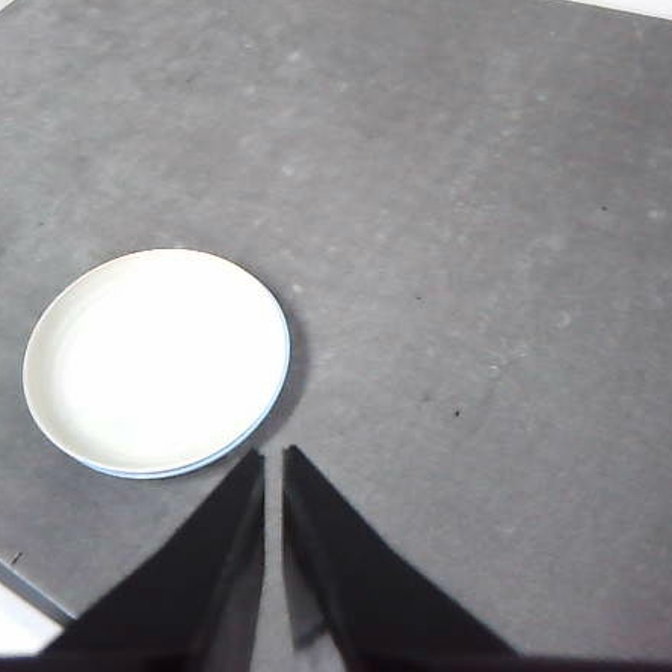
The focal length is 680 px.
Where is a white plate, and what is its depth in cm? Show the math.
Location: (156, 361)
Edge pixels: (67, 451), (246, 271)
Apparent size = sqrt((246 - 67)^2 + (451 - 271)^2) = 254 px
Actual size: about 19.5 cm
Depth = focal length * actual size / apparent size = 680 * 19.5 / 254 = 52.2 cm
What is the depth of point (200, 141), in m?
0.707
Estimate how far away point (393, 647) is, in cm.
6.7
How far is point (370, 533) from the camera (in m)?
0.088
